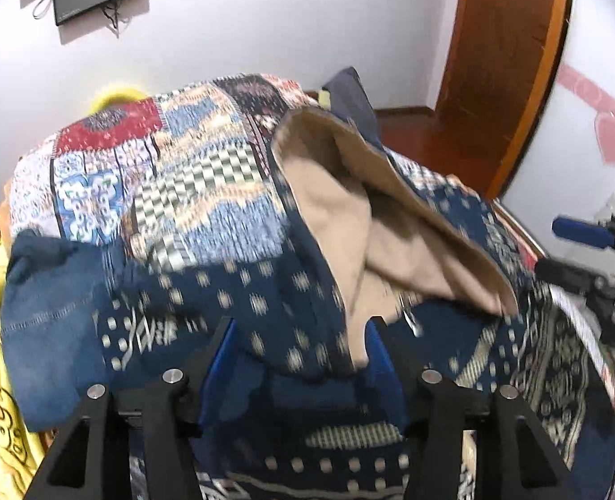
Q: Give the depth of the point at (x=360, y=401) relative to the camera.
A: That's 7.0 in.
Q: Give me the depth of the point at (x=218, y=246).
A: It's about 10.2 in away.
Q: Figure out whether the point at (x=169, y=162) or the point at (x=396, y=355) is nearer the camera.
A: The point at (x=396, y=355) is closer to the camera.
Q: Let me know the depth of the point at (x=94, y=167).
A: Around 13.9 in.
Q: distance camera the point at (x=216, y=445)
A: About 6.0 in.
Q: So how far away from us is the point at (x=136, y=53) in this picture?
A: The point at (x=136, y=53) sits about 30.0 in away.
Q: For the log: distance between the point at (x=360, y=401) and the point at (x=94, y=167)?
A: ~20.0 in
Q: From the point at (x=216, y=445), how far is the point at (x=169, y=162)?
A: Estimated: 15.6 in.
